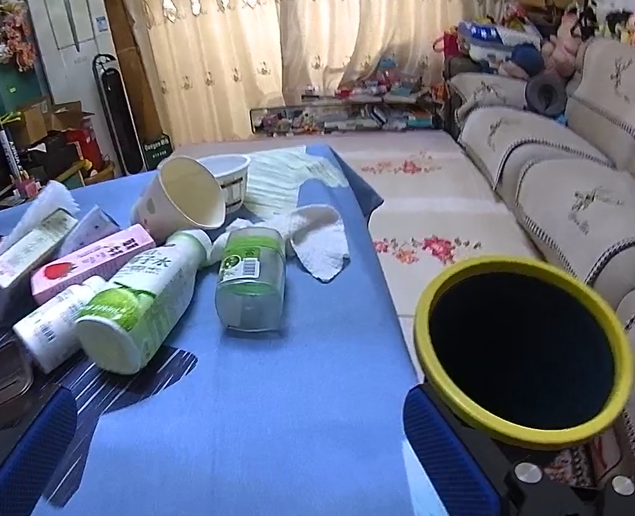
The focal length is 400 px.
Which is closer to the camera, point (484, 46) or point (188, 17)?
point (484, 46)

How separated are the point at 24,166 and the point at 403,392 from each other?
229.5cm

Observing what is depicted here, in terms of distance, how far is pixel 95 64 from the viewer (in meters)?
1.96

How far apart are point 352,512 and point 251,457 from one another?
0.216 feet

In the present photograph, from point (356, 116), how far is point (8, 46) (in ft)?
7.45

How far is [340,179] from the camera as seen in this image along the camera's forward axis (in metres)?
0.50

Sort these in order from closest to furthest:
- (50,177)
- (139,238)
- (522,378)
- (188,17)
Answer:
(139,238), (522,378), (50,177), (188,17)

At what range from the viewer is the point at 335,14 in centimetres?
239.7

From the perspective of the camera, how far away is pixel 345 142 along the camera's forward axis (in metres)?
2.25

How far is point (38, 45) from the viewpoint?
1828 millimetres

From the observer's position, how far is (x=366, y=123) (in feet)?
7.93

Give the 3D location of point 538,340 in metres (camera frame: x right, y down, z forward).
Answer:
(0.270, 0.092, 0.415)

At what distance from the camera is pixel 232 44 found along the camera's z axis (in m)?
2.51

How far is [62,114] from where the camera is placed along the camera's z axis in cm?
190.8

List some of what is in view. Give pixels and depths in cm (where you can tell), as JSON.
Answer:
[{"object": "beige sofa", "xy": [629, 193]}, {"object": "paper cup", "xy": [182, 206], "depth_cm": 34.1}, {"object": "yellow-rimmed black bin", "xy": [523, 350], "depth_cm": 43.4}, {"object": "clear green-label bottle", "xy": [251, 273]}]

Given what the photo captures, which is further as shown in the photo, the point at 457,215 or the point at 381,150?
the point at 381,150

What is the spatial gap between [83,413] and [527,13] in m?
2.87

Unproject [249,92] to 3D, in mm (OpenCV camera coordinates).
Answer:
(-454, -1225, 2713)
